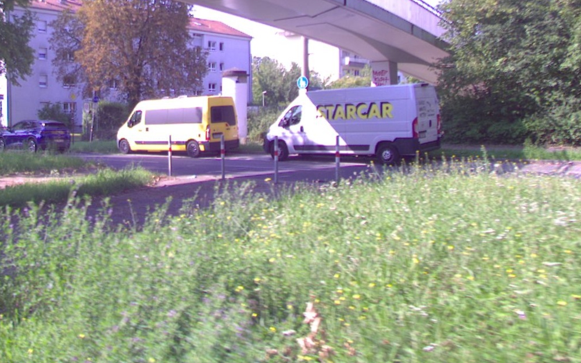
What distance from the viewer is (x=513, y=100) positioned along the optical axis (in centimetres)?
2491

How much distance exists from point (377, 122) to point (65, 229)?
485 inches

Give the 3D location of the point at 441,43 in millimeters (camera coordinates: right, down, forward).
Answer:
(6393, -5819, 26228)

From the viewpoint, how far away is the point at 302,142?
20.5m

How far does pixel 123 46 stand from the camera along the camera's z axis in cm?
3365

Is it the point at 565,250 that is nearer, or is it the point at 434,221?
the point at 565,250

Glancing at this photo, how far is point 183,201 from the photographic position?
11372mm

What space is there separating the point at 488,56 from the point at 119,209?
748 inches

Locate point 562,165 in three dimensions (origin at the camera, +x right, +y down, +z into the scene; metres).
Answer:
(7.65, -0.53, 18.47)

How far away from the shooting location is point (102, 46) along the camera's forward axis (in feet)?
112

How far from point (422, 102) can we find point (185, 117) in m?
9.61

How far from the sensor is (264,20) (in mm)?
19877

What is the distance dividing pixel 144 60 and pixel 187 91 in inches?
148

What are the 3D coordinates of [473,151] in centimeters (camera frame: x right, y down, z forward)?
(686, -117, 2394)

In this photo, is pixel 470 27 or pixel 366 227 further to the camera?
pixel 470 27

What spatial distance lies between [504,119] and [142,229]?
66.7 ft

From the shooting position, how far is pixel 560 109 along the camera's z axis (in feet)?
76.9

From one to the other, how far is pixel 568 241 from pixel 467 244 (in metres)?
1.05

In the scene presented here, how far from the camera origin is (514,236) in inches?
217

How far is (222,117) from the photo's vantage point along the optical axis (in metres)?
23.5

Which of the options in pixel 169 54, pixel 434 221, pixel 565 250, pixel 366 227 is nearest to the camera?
pixel 565 250

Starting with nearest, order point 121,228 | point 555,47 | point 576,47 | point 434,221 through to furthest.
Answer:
point 434,221, point 121,228, point 576,47, point 555,47

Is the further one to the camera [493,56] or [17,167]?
[493,56]
